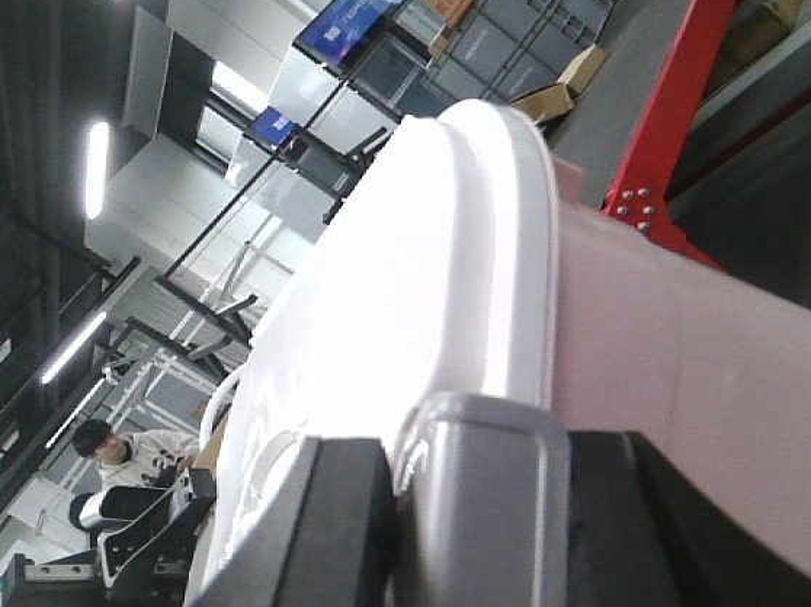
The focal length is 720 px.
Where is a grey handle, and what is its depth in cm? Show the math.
Location: (487, 535)
Opposite edges: (401, 529), (565, 532)
Span in the image = √((565 − 401)² + (532 − 529)²) = 164 px
True span ≈ 2.2 cm
Depth = focal length × true span / span in the image = 720 × 2.2 / 164 = 9.7 cm
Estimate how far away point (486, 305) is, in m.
0.136
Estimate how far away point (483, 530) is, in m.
0.089
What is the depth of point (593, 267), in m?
0.154
